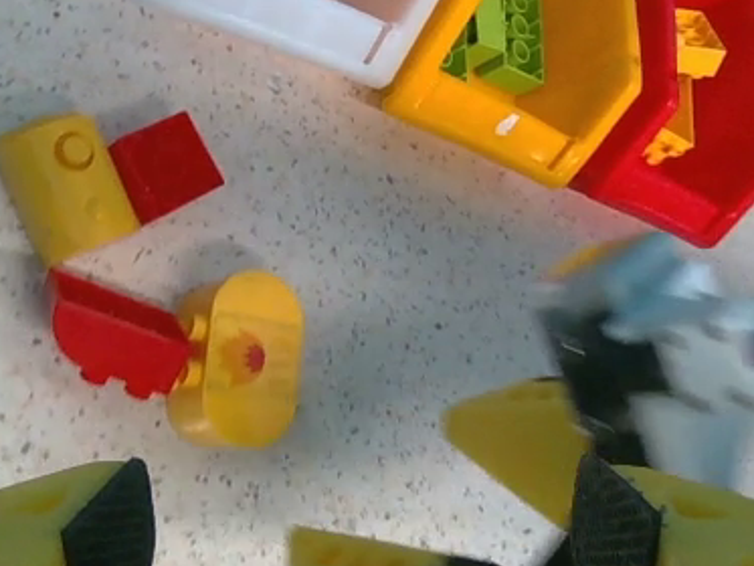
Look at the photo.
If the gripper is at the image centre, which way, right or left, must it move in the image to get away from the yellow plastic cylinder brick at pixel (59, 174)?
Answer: Right
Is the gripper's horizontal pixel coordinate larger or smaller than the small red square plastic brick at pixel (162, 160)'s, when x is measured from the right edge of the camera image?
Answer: Smaller
